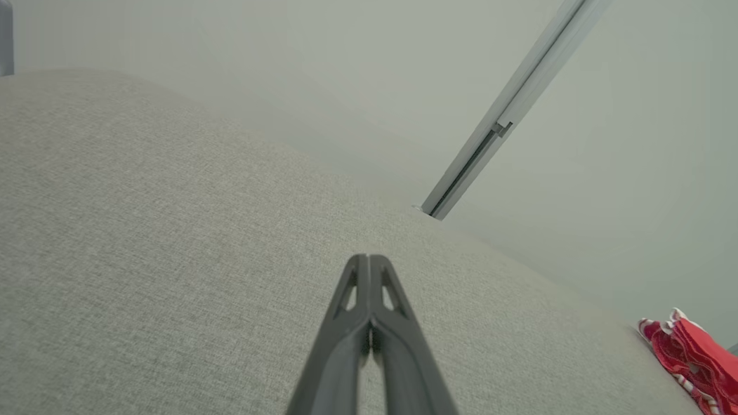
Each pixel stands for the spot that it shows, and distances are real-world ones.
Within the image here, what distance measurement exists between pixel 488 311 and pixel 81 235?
0.33 meters

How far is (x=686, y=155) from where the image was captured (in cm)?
71.4

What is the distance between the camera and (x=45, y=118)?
10.87 inches

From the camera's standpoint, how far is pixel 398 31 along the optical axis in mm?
676

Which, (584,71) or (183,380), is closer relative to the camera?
(183,380)

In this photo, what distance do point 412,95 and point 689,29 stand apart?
51.5 cm

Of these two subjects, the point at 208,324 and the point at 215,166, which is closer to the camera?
the point at 208,324

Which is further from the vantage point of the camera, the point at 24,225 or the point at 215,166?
the point at 215,166

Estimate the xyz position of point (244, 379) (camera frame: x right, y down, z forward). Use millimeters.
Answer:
(-66, 91, 174)

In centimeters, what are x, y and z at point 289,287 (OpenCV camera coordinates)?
(-5.5, 5.6, 23.6)

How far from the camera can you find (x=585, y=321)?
1.454 ft

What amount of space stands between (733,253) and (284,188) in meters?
1.10

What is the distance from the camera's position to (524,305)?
1.260 ft

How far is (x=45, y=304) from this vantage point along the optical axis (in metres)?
0.16

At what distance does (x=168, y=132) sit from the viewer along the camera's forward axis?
1.105 ft

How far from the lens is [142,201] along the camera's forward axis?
9.53 inches

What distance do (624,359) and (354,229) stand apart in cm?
37.5

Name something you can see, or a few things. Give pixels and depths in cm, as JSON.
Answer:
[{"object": "garment", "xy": [717, 383], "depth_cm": 39.9}]
